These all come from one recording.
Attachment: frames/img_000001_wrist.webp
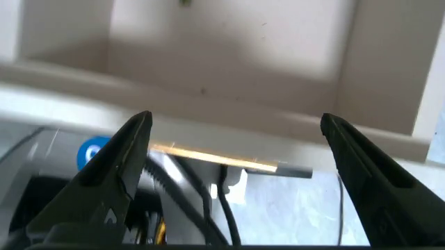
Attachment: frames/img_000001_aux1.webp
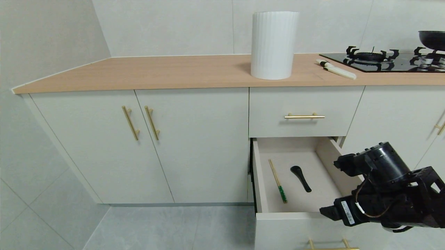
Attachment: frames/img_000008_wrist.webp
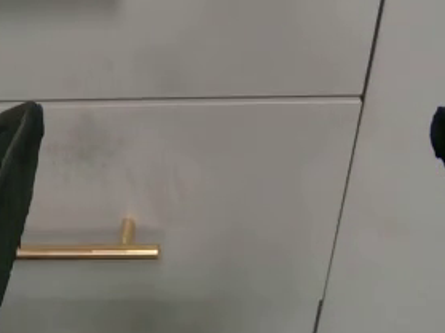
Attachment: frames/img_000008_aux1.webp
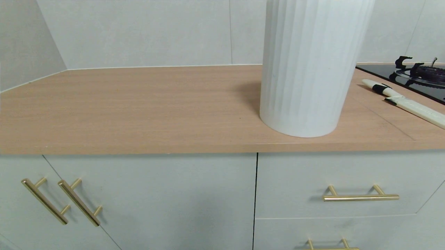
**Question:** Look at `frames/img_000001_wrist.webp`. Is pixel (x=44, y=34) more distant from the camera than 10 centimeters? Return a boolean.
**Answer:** true

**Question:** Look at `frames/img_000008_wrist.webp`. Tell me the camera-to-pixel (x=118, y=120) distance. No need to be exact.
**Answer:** 28 centimeters.

